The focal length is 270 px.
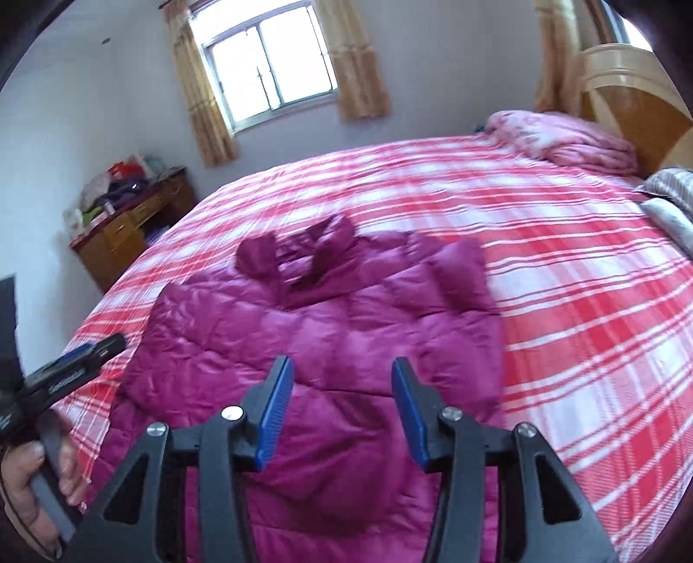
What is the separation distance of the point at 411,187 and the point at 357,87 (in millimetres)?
1465

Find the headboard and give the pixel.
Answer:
[628, 87]

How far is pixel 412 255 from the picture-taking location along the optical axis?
285mm

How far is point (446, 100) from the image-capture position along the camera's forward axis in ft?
4.676

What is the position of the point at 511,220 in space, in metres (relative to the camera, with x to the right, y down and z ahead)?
(0.279, -0.122, 0.350)

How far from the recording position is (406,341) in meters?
0.203

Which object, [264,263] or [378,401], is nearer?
[378,401]

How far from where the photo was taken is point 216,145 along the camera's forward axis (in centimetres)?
175.7

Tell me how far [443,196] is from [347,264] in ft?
0.952

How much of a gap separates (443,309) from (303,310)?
13.6cm

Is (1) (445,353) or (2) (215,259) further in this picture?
(2) (215,259)

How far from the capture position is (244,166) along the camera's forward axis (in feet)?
6.449

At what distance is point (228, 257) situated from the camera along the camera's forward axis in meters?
0.478

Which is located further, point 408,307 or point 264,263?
point 264,263

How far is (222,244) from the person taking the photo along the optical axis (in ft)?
1.828

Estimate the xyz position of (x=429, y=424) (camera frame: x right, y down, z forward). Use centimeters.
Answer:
(2.9, 4.1, 7.4)

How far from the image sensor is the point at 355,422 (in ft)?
0.531

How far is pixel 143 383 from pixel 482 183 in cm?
67.3
